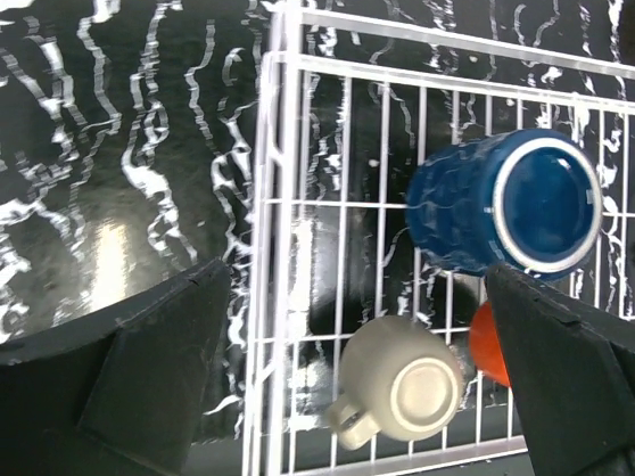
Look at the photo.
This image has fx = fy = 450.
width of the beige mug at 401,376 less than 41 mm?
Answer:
No.
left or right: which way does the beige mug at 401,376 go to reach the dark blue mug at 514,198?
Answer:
Right.
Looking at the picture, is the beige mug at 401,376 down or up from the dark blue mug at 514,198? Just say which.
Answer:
Down.
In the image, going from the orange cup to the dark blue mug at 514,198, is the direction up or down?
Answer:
Up.
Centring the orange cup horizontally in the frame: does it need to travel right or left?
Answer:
Left.
